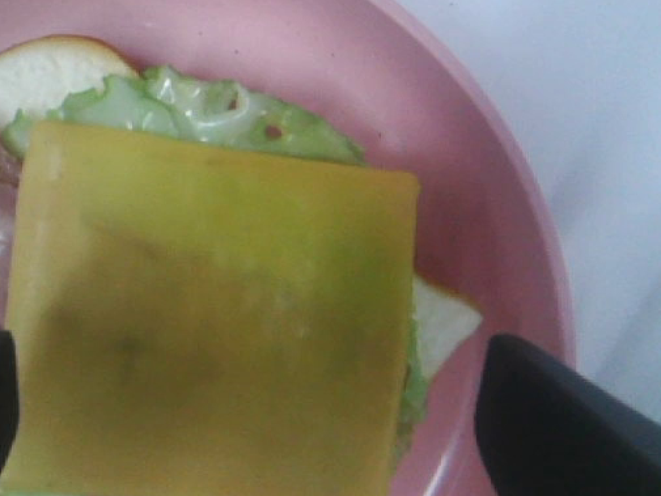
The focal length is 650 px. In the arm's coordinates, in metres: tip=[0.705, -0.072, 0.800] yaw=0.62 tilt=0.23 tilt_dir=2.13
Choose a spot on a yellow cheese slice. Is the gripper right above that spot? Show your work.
Yellow cheese slice: at (207, 319)
Where the gripper would land: (248, 349)
Offset right in the image ≈ -0.009 m
Offset up in the image ≈ 0.006 m
Image right, in the arm's axes = (cos(yaw), sin(yaw)) = (cos(0.62), sin(0.62)) = (0.814, 0.581)
Image up, in the arm's axes = (-sin(yaw), cos(yaw)) = (-0.581, 0.814)
Move = offset right × image right + offset up × image up = -0.009 × (0.814, 0.581) + 0.006 × (-0.581, 0.814) = (-0.011, 0.000) m
Goal = tip + move = (0.705, -0.072) + (-0.011, 0.000) = (0.694, -0.072) m
Length of the move = √((-0.011)² + 0.000²) = 0.011 m
Lined up (within 0.02 m)? 0.011 < 0.02, so yes
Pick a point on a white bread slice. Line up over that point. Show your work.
White bread slice: at (30, 77)
Where the gripper would land: (248, 349)
Offset right in the image ≈ -0.048 m
Offset up in the image ≈ 0.056 m
Image right, in the arm's axes = (cos(yaw), sin(yaw)) = (cos(0.62), sin(0.62)) = (0.814, 0.581)
Image up, in the arm's axes = (-sin(yaw), cos(yaw)) = (-0.581, 0.814)
Move = offset right × image right + offset up × image up = -0.048 × (0.814, 0.581) + 0.056 × (-0.581, 0.814) = (-0.072, 0.018) m
Goal = tip + move = (0.705, -0.072) + (-0.072, 0.018) = (0.633, -0.054) m
Length of the move = √((-0.072)² + 0.018²) = 0.074 m
Lined up to begin with (within 0.02 m)? 0.074 ≥ 0.02, so no
